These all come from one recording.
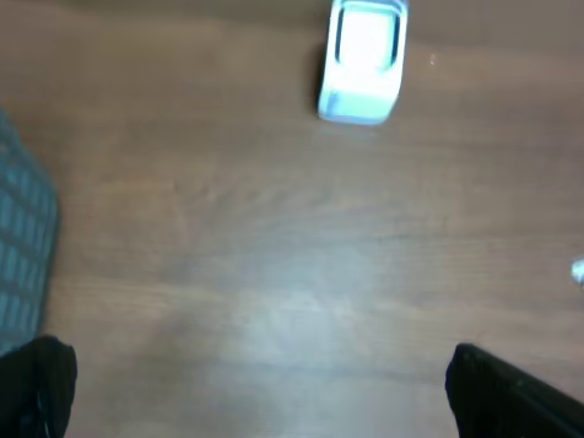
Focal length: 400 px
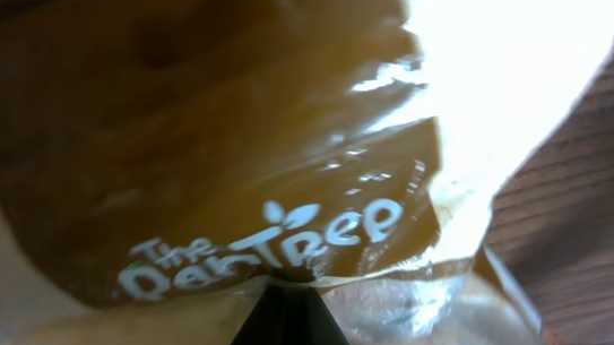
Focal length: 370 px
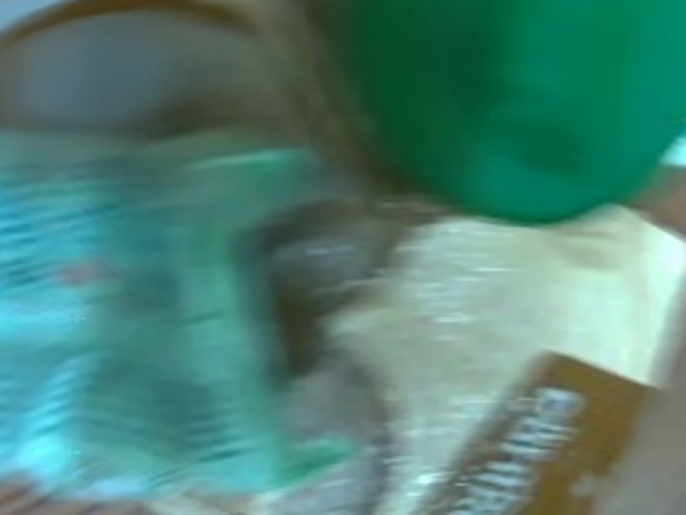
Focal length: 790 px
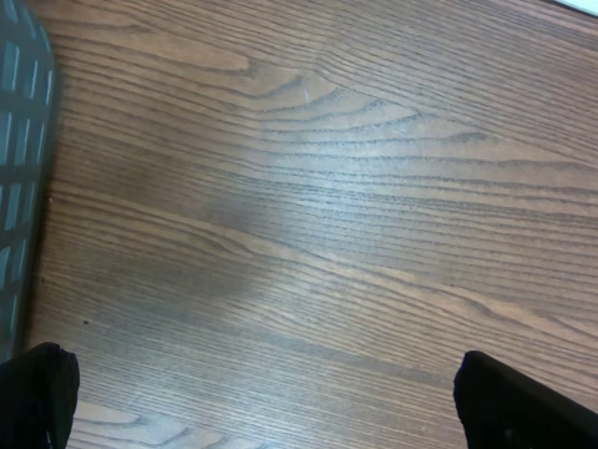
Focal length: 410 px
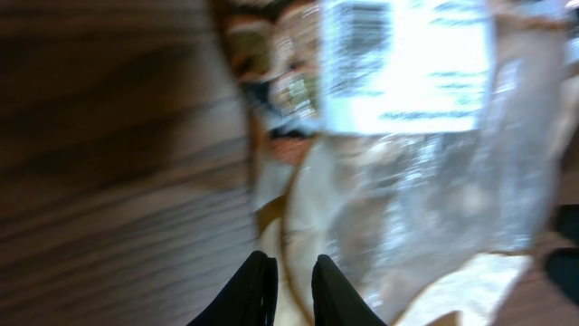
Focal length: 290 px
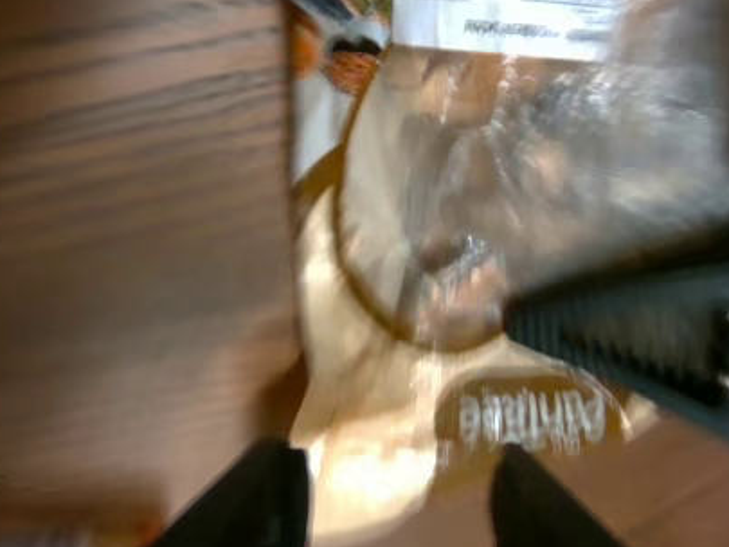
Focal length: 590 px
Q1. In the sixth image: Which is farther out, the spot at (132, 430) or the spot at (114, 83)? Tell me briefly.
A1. The spot at (132, 430).

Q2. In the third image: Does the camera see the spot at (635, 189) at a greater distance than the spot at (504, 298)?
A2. Nope.

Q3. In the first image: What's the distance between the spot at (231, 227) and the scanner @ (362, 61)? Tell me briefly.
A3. About 25.4 centimeters, straight-line.

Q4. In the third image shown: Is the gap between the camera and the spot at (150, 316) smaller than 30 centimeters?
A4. Yep.

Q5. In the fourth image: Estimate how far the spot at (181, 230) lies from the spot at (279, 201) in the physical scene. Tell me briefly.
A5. Estimated: 7.7 centimeters.

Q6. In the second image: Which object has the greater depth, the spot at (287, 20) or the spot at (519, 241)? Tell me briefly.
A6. The spot at (519, 241) is more distant.

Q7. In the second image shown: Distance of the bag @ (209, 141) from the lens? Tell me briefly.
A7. The bag @ (209, 141) sits about 9.4 centimeters away.

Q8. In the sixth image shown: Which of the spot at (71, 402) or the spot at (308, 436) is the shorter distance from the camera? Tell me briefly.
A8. I'd say the spot at (71, 402).

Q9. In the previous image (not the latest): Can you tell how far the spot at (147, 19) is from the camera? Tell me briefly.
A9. Its depth is about 8.9 centimeters.

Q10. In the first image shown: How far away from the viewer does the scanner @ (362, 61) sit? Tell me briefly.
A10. Its depth is about 48.8 centimeters.

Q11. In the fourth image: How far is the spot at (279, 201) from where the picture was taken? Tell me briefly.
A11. Its depth is about 30.4 centimeters.

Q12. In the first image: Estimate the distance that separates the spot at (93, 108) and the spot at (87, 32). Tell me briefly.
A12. I'd say 13.8 centimeters.

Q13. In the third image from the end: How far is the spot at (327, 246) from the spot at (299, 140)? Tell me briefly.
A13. Around 8.2 centimeters.

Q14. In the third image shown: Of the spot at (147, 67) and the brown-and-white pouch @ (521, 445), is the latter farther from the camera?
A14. Yep.

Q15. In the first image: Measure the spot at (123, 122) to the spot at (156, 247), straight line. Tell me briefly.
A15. About 18.1 centimeters.

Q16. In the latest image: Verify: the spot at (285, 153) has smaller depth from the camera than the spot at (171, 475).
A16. Yep.

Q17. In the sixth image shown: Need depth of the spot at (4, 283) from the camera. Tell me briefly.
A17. About 14.7 centimeters from the camera.

